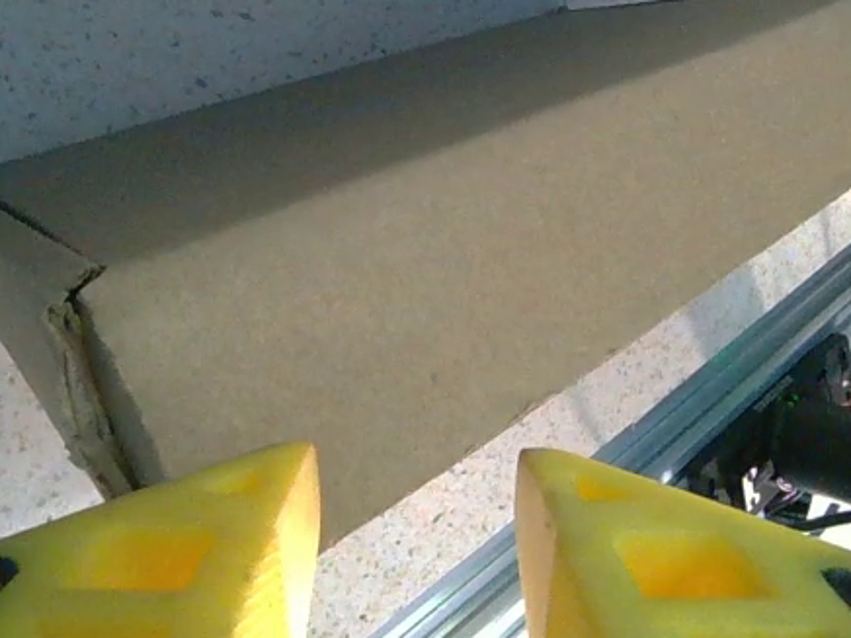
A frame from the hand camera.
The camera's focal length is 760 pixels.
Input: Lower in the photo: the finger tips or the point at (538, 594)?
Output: The point at (538, 594).
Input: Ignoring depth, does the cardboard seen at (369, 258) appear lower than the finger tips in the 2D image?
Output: No.
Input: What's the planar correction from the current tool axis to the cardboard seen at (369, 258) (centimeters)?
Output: 0.8 cm to the left and 0.5 cm up.
